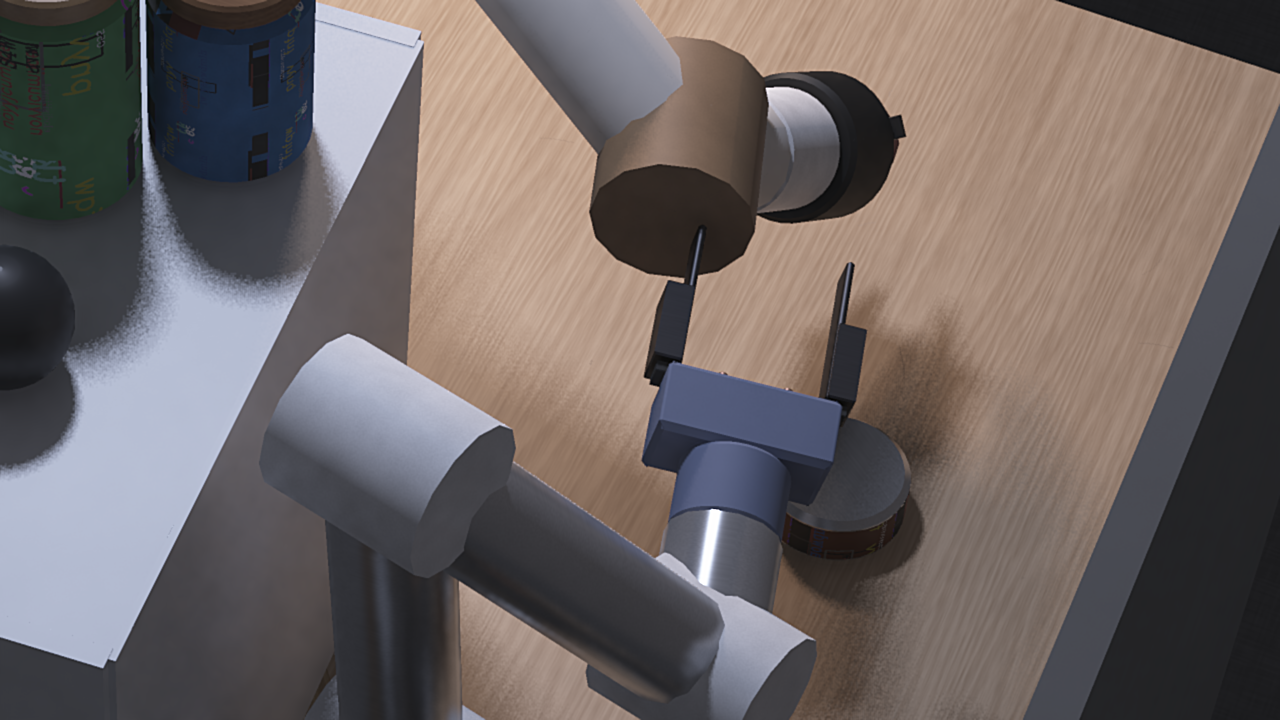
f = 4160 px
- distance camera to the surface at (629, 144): 2.15 m
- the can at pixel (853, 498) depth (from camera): 2.35 m
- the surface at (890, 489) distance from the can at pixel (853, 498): 0.02 m
